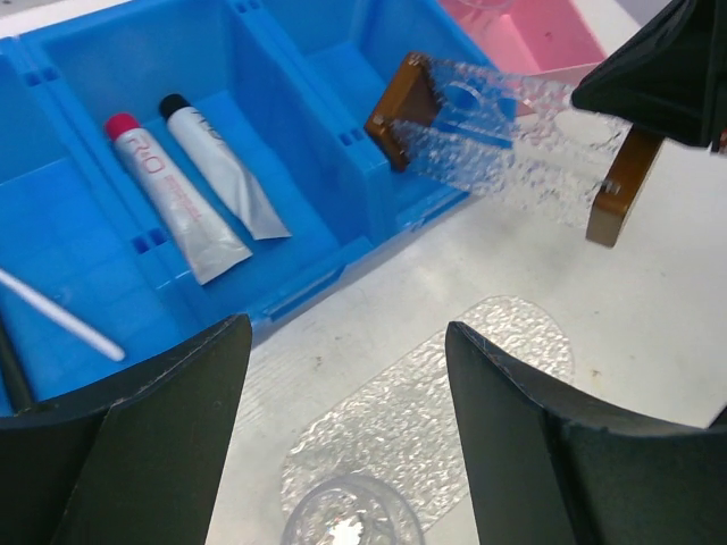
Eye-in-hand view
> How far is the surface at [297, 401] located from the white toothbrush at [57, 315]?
18.7 cm
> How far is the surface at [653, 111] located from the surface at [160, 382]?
27.4 cm
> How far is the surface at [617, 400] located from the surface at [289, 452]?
29.9 cm
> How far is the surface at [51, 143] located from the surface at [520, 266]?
42.3 cm
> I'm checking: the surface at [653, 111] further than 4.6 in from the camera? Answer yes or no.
yes
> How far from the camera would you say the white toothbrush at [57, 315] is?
32.1 cm
